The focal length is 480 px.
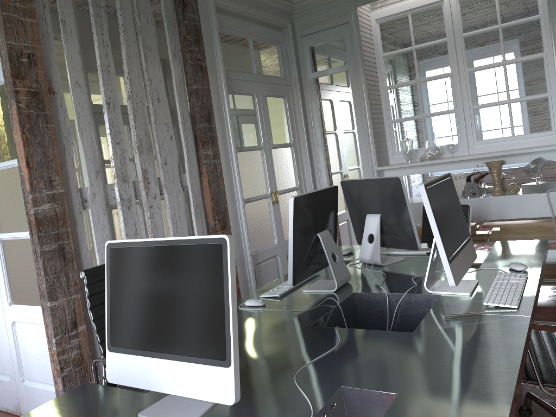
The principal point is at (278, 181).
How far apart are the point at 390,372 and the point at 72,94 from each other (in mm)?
2109

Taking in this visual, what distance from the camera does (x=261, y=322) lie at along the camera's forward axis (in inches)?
78.3

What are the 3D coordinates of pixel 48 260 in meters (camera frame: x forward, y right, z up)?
(2.32, -1.11, -0.38)

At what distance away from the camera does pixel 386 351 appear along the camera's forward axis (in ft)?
5.05

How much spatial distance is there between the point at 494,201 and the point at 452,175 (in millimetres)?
477

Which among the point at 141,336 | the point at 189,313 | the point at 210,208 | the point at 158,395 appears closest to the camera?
the point at 189,313

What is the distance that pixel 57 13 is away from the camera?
169 inches

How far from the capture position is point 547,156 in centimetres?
384

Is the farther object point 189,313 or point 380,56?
point 380,56

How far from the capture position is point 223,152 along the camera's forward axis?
11.6 feet

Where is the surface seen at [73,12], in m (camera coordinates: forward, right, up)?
(2.63, -1.12, 0.92)

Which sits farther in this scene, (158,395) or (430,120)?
(430,120)

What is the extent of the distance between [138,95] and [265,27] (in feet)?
5.76

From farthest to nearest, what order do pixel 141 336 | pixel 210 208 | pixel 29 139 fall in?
1. pixel 210 208
2. pixel 29 139
3. pixel 141 336

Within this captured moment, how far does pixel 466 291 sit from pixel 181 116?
2121mm

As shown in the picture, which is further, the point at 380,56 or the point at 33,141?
the point at 380,56

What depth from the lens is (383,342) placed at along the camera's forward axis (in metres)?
1.61

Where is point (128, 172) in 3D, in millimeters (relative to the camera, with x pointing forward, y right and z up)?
(2841, -881, 55)

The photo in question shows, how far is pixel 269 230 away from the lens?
4.06 meters

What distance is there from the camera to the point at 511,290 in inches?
75.0

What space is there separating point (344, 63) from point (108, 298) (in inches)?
140

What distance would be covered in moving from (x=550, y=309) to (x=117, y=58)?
440 centimetres

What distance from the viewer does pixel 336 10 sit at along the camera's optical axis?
4402mm
